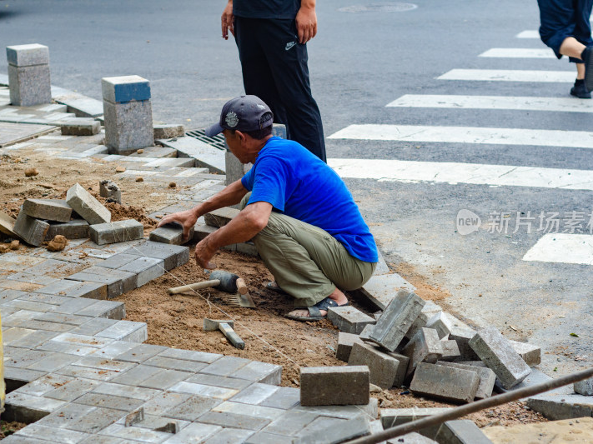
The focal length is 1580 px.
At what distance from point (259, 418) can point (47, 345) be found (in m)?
1.66

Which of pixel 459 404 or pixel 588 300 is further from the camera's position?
pixel 588 300

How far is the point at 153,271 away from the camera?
31.5 feet

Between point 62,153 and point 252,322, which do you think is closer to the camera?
point 252,322

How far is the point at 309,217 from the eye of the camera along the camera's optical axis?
9289 millimetres

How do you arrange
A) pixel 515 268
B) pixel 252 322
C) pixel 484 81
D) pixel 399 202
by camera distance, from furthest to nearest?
pixel 484 81, pixel 399 202, pixel 515 268, pixel 252 322

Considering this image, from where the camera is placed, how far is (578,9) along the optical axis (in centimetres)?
1859

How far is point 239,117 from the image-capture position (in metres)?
8.92

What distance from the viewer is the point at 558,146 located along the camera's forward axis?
1536 cm

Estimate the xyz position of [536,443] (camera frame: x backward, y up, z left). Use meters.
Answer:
(-6.42, -0.90, -0.98)

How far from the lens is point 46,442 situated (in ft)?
19.2

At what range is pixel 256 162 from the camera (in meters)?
8.88

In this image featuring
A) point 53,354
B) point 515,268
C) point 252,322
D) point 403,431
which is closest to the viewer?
point 403,431

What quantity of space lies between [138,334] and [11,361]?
0.84 meters

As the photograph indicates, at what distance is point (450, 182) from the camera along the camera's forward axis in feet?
44.5

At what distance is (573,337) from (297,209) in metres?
1.78

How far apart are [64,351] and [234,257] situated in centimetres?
340

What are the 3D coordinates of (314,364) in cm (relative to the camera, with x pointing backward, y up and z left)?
(-764, -69, -9)

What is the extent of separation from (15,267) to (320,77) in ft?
39.6

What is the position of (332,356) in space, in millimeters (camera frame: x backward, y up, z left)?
(-7948, -677, -181)

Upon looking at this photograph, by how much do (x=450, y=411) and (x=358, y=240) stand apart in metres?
4.32

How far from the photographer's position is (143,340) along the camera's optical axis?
7.86 meters
